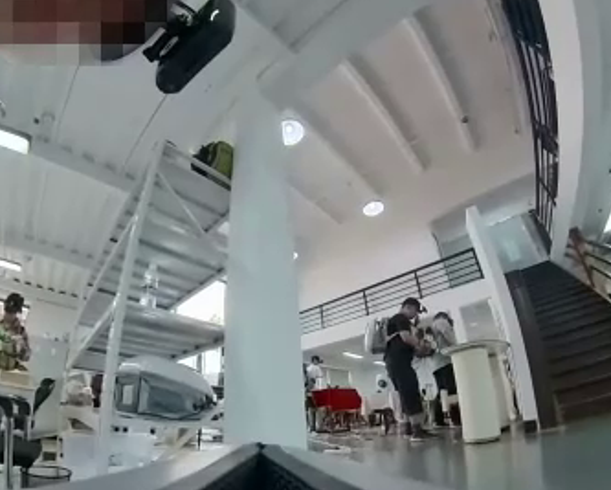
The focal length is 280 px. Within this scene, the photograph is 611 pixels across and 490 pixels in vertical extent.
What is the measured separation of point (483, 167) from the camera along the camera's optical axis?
21.192ft

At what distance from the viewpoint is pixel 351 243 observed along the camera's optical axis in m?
8.110

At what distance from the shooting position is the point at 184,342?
50.82 inches

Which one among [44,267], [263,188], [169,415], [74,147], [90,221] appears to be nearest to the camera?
[169,415]

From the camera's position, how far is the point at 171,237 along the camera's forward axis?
1290 mm

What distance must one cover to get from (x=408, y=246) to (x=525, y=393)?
5.615 meters

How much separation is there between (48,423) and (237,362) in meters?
4.592

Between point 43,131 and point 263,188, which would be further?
point 43,131

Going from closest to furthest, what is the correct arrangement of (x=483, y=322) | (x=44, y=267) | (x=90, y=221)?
(x=90, y=221)
(x=44, y=267)
(x=483, y=322)

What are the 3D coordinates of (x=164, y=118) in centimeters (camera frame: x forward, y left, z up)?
(219.3, 115.5, 113.2)

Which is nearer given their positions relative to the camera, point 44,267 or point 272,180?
point 272,180

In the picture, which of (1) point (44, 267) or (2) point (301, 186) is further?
(2) point (301, 186)

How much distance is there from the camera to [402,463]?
131.4cm

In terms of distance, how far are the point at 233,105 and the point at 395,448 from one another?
10.214 feet

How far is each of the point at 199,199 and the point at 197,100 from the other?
1036mm

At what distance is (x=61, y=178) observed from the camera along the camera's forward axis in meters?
2.384

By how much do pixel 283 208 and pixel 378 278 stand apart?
6.212m

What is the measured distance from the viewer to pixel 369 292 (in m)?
7.214

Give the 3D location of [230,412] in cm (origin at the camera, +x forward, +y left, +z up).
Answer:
(87.2, 27.2, -60.9)

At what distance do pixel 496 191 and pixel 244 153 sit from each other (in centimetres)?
675.0

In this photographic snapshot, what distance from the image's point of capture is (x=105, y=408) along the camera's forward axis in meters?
0.679

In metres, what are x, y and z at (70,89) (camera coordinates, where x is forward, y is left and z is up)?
(1.744, 1.801, 1.388)

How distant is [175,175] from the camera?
4.872ft
